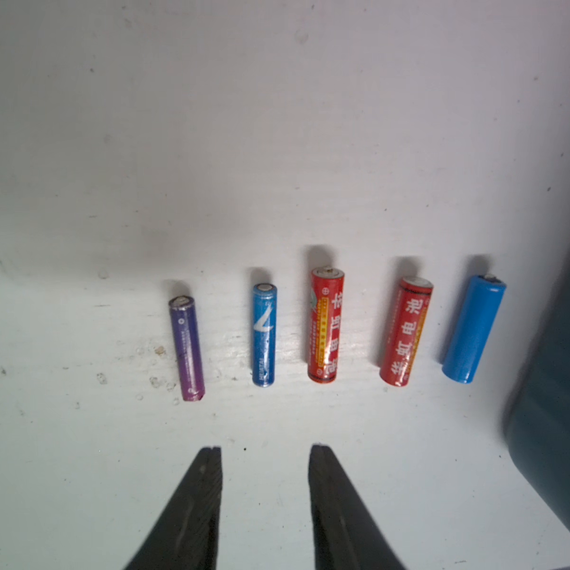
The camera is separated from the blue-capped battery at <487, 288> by 0.140 metres.
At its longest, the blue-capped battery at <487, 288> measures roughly 0.050 metres.
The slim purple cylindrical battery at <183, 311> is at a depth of 0.122 metres.
